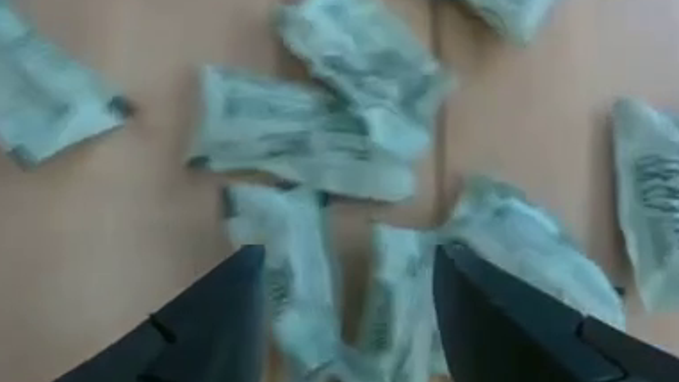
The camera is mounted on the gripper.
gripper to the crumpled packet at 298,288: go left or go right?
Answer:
left
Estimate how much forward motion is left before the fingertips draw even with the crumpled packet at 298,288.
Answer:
18 mm
